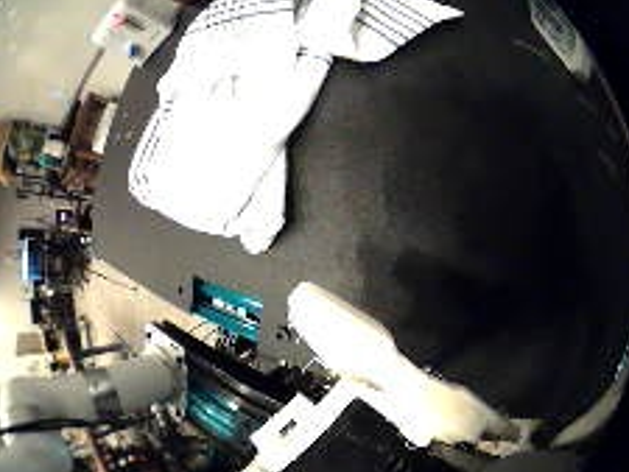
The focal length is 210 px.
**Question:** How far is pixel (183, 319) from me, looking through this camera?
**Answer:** 1.267 m

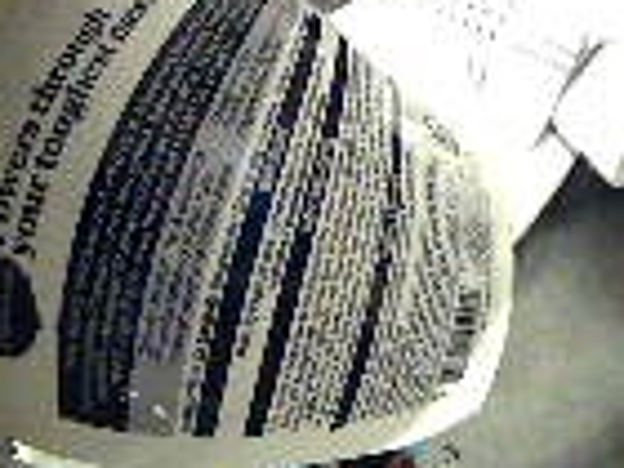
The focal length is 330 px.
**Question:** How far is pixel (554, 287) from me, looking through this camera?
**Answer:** 0.176 m

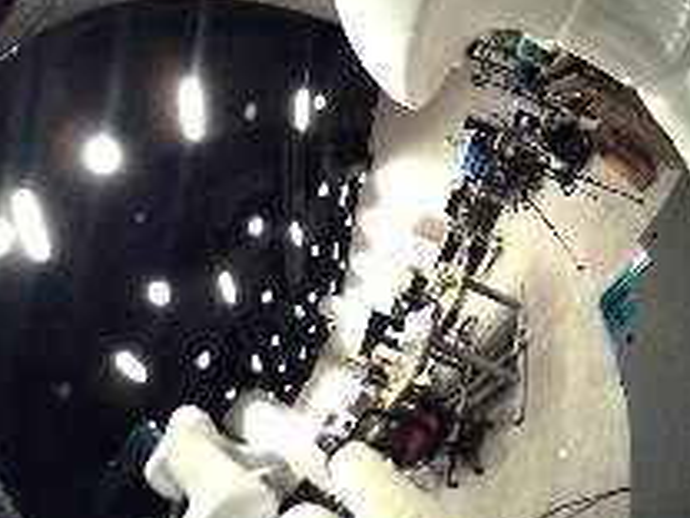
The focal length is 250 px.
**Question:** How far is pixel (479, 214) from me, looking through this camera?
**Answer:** 4.256 m

